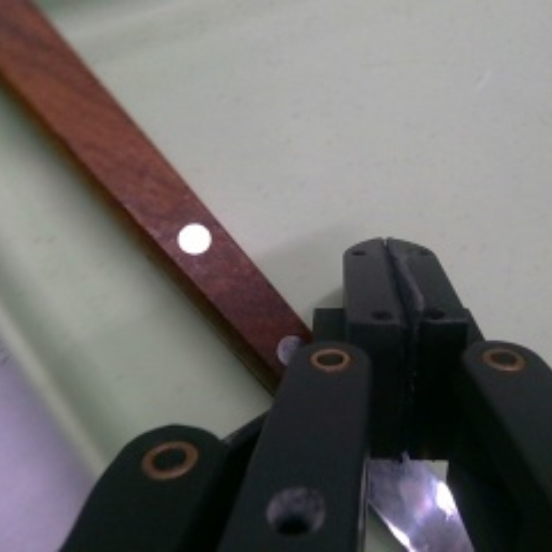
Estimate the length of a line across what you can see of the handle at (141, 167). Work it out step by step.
Physical size ≈ 1.3 cm
Endpoints: (110, 195), (159, 153)
Size in the image = √((159 − 110)² + (195 − 153)²) = 65 px
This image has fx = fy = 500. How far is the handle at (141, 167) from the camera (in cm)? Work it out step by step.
Distance from the camera = focal length × physical size ÷ size in the image = 500 × 1.3 ÷ 65 = 10.0 cm
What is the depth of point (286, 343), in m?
0.088
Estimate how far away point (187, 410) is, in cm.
9.5
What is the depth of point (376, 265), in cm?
9.3
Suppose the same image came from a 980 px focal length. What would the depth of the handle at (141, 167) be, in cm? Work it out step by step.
Distance from the camera = focal length × physical size ÷ size in the image = 980 × 1.3 ÷ 65 = 19.6 cm
